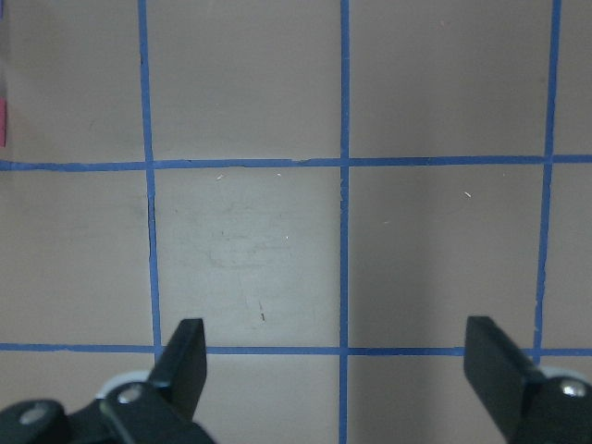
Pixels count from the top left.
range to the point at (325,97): 0.510 m.
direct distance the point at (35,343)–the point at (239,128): 0.387 m.
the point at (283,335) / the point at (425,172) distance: 0.266 m.
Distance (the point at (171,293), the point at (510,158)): 0.443 m.
